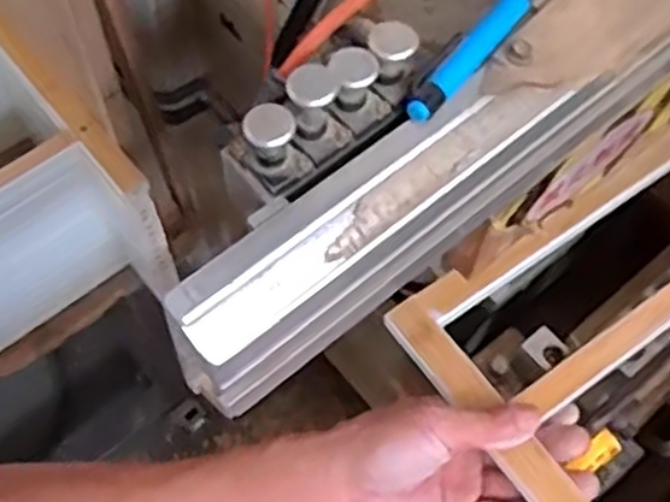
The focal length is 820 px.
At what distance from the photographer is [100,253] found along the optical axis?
0.874 meters

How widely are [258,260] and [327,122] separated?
62 millimetres

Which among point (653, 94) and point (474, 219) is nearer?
point (474, 219)

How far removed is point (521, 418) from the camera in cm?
47.2

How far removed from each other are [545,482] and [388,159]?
0.247m

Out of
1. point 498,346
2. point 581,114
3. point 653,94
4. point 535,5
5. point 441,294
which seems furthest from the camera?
point 498,346

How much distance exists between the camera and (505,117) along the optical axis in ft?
1.112

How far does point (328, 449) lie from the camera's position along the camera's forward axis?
46.4cm

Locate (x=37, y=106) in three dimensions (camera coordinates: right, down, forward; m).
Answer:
(-0.371, -0.181, 1.002)

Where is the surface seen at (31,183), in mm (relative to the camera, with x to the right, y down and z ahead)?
(-270, -61, 718)

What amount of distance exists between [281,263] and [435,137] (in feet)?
0.266

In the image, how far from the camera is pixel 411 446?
0.457 m

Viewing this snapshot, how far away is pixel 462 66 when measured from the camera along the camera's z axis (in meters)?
0.334

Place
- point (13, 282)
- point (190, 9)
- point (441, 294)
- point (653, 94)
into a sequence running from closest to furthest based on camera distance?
point (653, 94), point (441, 294), point (13, 282), point (190, 9)

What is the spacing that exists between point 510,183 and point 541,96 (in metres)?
0.056

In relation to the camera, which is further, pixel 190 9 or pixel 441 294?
pixel 190 9

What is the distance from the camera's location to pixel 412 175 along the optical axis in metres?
0.325

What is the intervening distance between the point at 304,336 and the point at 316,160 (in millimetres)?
75

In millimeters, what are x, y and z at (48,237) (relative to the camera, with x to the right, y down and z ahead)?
(-282, -14, 796)

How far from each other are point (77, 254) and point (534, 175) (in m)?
0.574

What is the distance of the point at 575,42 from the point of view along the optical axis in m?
0.350

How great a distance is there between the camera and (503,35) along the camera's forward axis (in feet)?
1.136

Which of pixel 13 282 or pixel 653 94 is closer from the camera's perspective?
pixel 653 94
